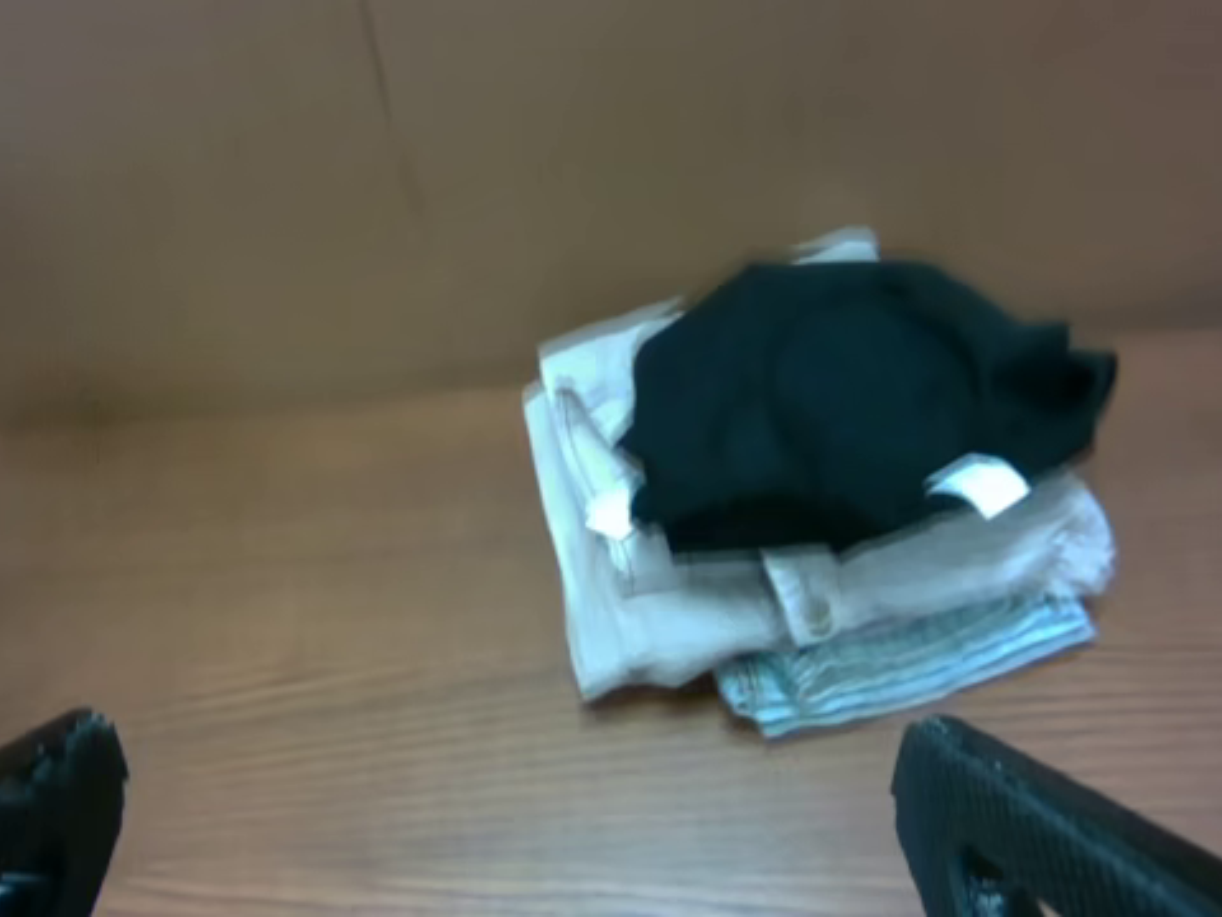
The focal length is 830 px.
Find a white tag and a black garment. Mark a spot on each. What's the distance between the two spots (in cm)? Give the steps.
White tag: at (976, 480), depth: about 37.1 cm
Black garment: at (846, 373), depth: about 40.6 cm
Difference across the image: about 6.8 cm
Depth difference = 40.6 - 37.1 = 3.5 cm
Distance = sqrt(difference across the image^2 + depth difference^2) = sqrt(6.8^2 + 3.5^2) = 7.6 cm
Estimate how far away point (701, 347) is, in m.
0.447
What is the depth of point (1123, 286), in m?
0.587
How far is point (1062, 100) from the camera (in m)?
0.492
